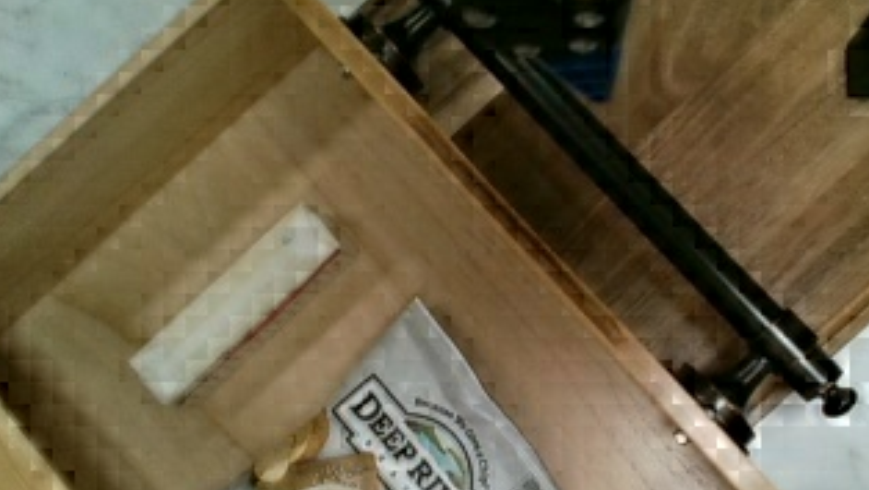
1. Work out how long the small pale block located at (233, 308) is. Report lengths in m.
About 0.118 m.
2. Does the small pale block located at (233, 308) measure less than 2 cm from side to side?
Nope.
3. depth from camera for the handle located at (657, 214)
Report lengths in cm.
About 38.3 cm.
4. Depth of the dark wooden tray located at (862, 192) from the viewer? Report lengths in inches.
About 17.5 in.
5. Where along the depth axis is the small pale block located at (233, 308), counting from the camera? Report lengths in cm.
About 41.6 cm.
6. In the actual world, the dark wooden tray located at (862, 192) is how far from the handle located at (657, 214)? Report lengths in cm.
About 13.0 cm.
